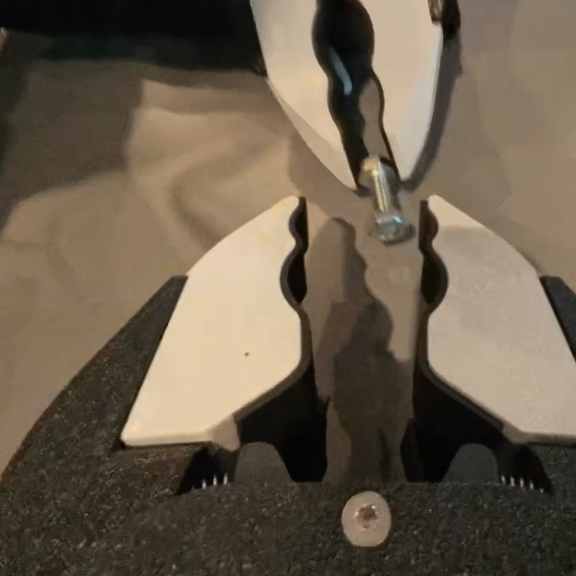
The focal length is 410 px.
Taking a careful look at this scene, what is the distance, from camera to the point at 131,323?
0.089 meters

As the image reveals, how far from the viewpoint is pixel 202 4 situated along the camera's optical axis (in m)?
0.222

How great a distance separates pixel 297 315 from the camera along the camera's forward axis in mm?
84

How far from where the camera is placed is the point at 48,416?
0.246 feet

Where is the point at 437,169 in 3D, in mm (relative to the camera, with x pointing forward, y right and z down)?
(174, 69, -55)

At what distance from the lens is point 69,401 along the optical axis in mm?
77

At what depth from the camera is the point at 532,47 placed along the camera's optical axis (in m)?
0.184

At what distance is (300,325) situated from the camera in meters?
0.082

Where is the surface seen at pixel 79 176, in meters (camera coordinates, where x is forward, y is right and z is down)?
(0.222, -0.099, -0.058)

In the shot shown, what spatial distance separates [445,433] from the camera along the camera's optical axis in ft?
0.234

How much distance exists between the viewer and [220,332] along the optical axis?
8.4 cm

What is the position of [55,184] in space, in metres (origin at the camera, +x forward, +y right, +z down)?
(0.224, -0.110, -0.054)
